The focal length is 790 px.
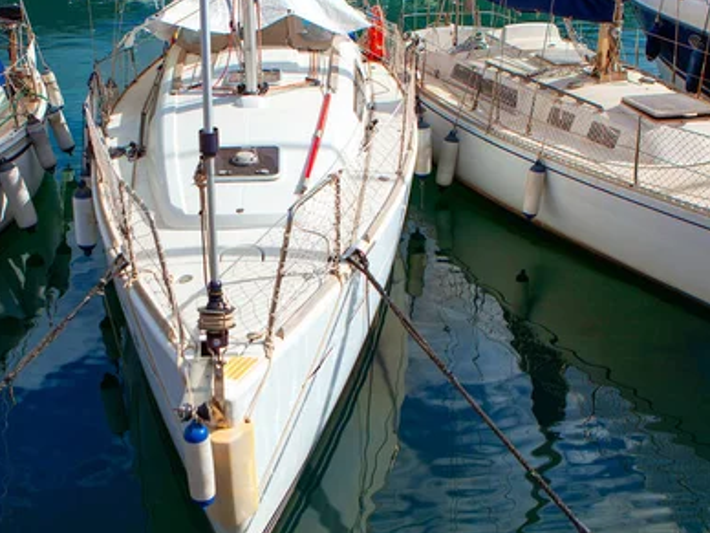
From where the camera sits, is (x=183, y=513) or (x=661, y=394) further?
(x=661, y=394)

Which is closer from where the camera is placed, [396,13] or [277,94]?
[277,94]

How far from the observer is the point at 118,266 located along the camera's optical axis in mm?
5966

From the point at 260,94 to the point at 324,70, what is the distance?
128 centimetres

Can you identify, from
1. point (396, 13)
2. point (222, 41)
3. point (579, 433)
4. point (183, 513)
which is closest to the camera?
point (183, 513)

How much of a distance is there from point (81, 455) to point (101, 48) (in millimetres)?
18048

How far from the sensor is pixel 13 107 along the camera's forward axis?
10806 mm

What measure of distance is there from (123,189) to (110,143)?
236 cm

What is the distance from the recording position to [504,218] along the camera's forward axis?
11350 mm

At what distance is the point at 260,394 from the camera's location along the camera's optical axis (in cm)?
489

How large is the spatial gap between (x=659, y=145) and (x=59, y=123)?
8819mm

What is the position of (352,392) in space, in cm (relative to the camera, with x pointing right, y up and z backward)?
(-3, -118, -748)

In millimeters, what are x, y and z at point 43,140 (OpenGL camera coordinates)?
(-4554, 1844, -11140)

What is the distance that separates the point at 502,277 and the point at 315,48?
3759 mm

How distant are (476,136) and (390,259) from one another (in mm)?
4070

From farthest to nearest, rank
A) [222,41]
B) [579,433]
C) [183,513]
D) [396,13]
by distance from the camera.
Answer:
[396,13] → [222,41] → [579,433] → [183,513]

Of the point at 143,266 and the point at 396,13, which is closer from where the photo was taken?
the point at 143,266

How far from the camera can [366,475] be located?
6.64 m

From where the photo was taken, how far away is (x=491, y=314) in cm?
930

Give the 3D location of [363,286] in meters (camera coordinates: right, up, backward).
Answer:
(0.06, -0.16, -6.61)

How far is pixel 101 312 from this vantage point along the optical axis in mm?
8888

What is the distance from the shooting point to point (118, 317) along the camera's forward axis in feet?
28.7

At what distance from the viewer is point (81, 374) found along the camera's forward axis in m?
7.80
